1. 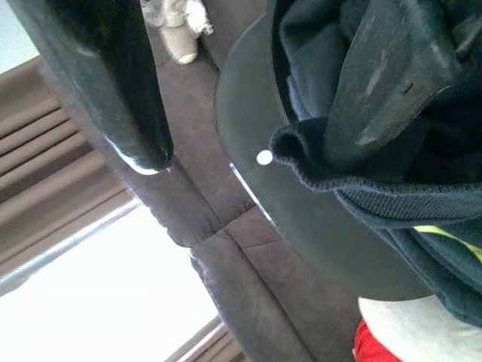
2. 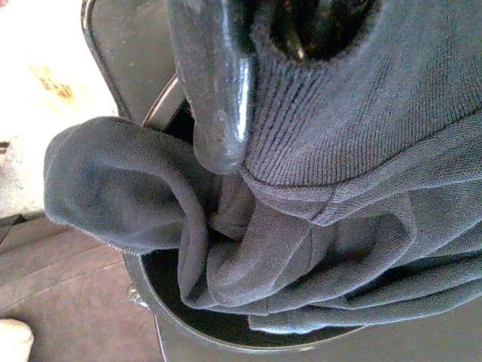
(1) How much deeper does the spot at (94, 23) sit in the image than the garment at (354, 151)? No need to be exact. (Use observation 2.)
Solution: Approximately 0.26 metres.
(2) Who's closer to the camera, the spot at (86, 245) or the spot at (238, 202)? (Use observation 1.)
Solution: The spot at (238, 202).
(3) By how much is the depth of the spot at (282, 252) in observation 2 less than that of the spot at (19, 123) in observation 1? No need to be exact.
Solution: 0.86 metres.
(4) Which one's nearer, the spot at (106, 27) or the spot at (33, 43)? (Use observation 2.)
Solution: The spot at (106, 27).
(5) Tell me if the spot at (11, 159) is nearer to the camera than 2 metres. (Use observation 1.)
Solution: Yes.
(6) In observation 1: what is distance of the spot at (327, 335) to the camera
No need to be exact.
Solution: Approximately 0.92 metres.
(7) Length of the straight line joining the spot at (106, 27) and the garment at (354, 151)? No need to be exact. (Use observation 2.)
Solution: Approximately 0.37 metres.
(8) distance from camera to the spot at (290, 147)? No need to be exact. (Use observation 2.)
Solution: Approximately 0.07 metres.
